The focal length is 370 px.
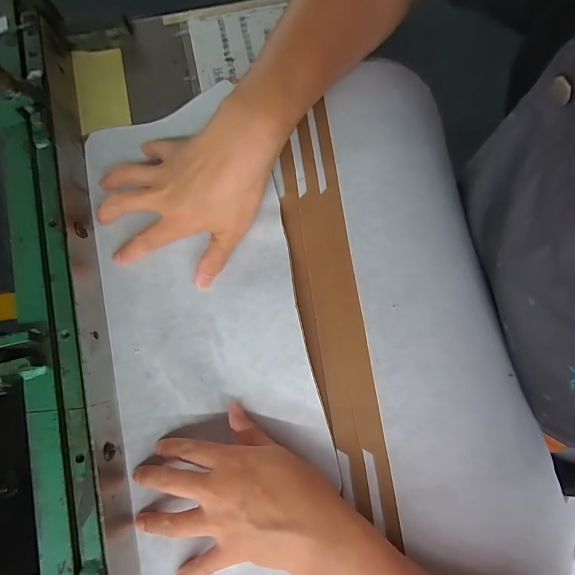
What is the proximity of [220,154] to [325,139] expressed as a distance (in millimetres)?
89

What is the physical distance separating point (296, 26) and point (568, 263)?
23.7 cm

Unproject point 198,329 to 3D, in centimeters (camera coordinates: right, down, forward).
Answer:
(-7.6, 3.7, 31.4)

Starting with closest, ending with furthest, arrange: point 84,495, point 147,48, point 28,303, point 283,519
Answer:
point 283,519 → point 84,495 → point 28,303 → point 147,48

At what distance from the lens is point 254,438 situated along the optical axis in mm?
263

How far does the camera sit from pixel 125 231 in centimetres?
33.2

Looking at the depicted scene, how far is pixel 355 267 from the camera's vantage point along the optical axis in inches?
11.29

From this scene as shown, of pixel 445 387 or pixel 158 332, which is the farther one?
pixel 158 332

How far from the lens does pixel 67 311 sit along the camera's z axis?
0.933 ft

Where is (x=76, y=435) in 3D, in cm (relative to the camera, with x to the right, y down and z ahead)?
(-15.4, 10.9, 25.9)

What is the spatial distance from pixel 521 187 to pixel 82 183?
0.355m

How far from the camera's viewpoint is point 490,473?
0.245 metres

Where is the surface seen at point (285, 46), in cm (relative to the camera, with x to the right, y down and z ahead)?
(-0.1, -16.6, 27.8)

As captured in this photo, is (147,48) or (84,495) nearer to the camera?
(84,495)

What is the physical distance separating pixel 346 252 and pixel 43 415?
10.27 inches

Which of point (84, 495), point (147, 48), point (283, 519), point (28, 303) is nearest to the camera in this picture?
point (283, 519)

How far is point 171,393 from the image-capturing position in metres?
0.300

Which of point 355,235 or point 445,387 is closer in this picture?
point 445,387

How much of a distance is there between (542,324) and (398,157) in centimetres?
17.1

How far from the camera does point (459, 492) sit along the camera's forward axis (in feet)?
0.781

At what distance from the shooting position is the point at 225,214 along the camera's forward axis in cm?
29.2

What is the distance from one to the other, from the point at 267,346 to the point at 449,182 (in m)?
0.205

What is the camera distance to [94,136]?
1.216 ft
